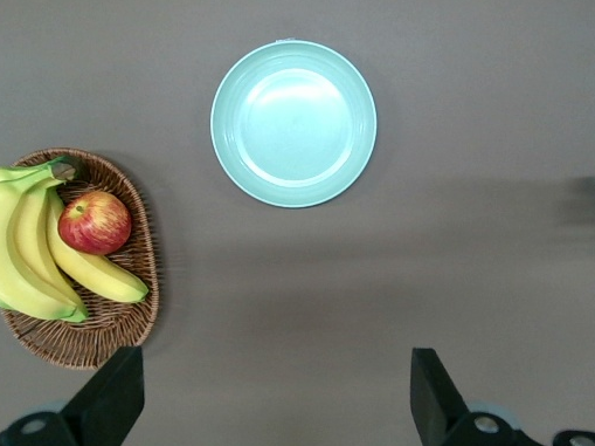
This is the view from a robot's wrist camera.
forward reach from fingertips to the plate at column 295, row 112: 15.9in
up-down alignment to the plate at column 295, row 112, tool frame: Up: 4.6in
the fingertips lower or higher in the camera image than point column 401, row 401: Higher
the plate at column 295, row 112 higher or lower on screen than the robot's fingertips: Higher
